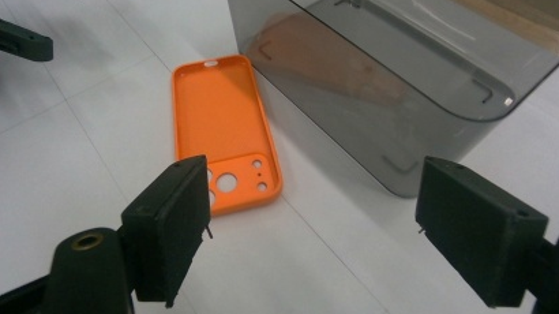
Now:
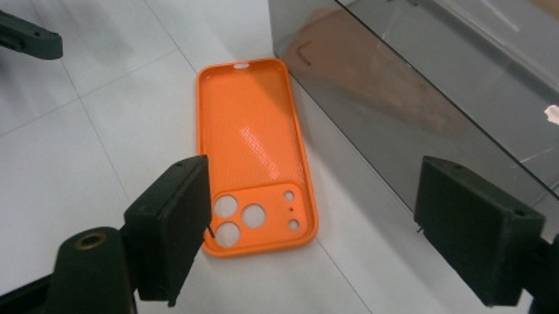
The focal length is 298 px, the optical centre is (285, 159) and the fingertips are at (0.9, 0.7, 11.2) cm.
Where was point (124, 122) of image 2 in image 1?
[108, 117]
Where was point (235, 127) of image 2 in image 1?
[208, 114]
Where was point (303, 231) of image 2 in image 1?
[270, 191]
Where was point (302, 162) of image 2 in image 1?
[267, 136]
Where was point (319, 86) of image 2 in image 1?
[280, 75]
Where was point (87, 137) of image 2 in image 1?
[75, 132]
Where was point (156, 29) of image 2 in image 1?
[134, 40]
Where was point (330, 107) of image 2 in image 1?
[288, 89]
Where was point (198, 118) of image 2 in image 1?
[174, 107]
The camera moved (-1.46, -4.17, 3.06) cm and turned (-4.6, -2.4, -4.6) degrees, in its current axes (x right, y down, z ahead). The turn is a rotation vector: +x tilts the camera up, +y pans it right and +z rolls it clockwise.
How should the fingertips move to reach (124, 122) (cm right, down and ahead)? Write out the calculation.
In image 1: (108, 117)
Lens distortion: small
With the camera's turn undone = (108, 117) rotated by (4.6, 2.4, 4.6) degrees = (127, 80)
Parallax in y = 80 - 122 = -42 px
Pixels from centre = 80 - 159 = -79 px
Depth = (focal length · move down - pixels from centre · move ahead) / parallax = (298 · (-4.17) - (-79) · 3.06) / (-42) = (-1242.66 - (-241.74)) / (-42) = -1000.92 / (-42) = 23.8 cm
Right of the camera = (x - centre x) · depth / focal length = (124 - 285) · 23.8 / 298 = -12.9 cm
Down from the camera = (y - centre y) · depth / focal length = (122 - 159) · 23.8 / 298 = -3.0 cm
From the fingertips = (right, down, depth) - fingertips = (-12.9, -3.0, 23.8) - (0.9, 0.7, 11.2) = (-13.8, -3.7, 12.6) cm
Would closing now pinch that exact spot? no
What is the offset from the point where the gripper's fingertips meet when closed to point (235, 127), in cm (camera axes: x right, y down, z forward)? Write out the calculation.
In image 1: (208, 114)
Lens distortion: small
With the camera's turn undone = (208, 114) rotated by (4.6, 2.4, 4.6) degrees = (225, 84)
Parallax in y = 84 - 127 = -43 px
Pixels from centre = 84 - 159 = -75 px
Depth = (focal length · move down - pixels from centre · move ahead) / parallax = (298 · (-4.17) - (-75) · 3.06) / (-43) = (-1242.66 - (-229.5)) / (-43) = -1013.16 / (-43) = 23.6 cm
Right of the camera = (x - centre x) · depth / focal length = (235 - 285) · 23.6 / 298 = -4.0 cm
Down from the camera = (y - centre y) · depth / focal length = (127 - 159) · 23.6 / 298 = -2.5 cm
From the fingertips = (right, down, depth) - fingertips = (-4.0, -2.5, 23.6) - (0.9, 0.7, 11.2) = (-4.9, -3.2, 12.4) cm
Would closing now pinch that exact spot? no
